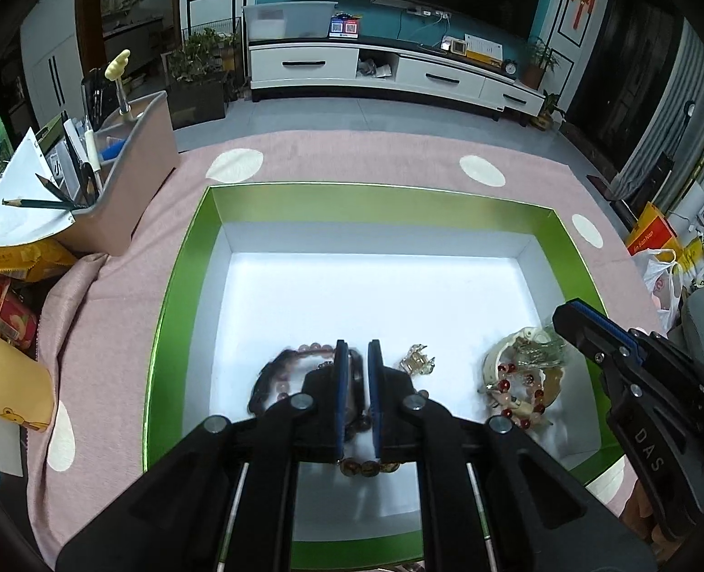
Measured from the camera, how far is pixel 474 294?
220 millimetres

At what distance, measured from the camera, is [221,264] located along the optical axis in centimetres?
19.1

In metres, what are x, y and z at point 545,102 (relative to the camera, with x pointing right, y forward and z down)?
(1.608, 1.520, -1.506)

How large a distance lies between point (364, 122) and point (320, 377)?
1.43 m

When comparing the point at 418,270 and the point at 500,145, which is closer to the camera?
the point at 418,270

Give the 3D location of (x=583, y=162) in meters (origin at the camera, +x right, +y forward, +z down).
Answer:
(1.953, 1.572, -1.027)

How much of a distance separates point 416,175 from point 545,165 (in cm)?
29.2

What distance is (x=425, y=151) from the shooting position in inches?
13.18

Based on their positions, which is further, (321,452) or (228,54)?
(228,54)

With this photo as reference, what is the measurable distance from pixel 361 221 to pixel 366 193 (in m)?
0.03

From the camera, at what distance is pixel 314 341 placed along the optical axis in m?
0.19

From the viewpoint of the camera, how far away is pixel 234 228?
7.51 inches

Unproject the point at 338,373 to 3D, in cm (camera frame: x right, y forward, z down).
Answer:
(-0.5, 9.6, 3.1)

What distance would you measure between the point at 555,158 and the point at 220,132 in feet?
6.95

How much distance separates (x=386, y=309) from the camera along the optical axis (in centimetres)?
20.5

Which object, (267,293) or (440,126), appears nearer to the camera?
(267,293)

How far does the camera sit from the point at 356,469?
0.14 m

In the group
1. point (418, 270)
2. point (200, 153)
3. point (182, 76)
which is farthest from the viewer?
point (182, 76)

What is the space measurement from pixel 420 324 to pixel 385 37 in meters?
1.95

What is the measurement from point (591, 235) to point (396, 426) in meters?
0.43

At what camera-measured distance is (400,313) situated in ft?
0.67

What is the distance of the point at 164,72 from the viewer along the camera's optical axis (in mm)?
1905

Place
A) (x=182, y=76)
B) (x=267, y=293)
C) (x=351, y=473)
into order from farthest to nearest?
(x=182, y=76) → (x=267, y=293) → (x=351, y=473)
